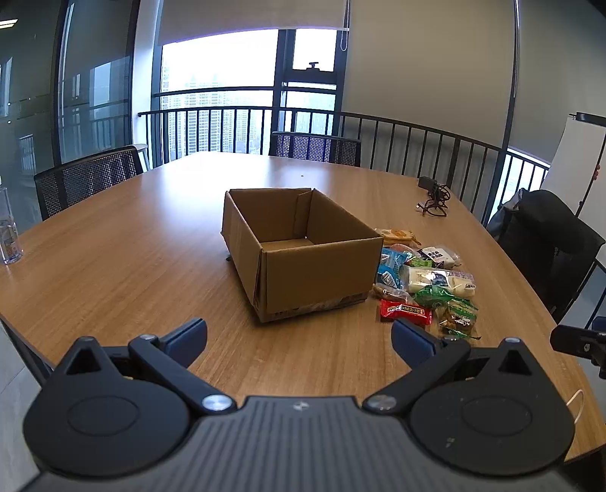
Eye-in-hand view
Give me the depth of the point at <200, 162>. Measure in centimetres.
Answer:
107.1 cm, roughly.
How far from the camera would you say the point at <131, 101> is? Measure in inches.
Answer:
76.1 in, roughly.
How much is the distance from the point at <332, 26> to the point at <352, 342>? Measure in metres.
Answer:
Straight line: 2.178 m.
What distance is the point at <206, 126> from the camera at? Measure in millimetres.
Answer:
Roughly 2055 mm from the viewpoint.
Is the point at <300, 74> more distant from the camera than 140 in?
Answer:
no
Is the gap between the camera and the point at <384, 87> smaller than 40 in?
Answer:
no
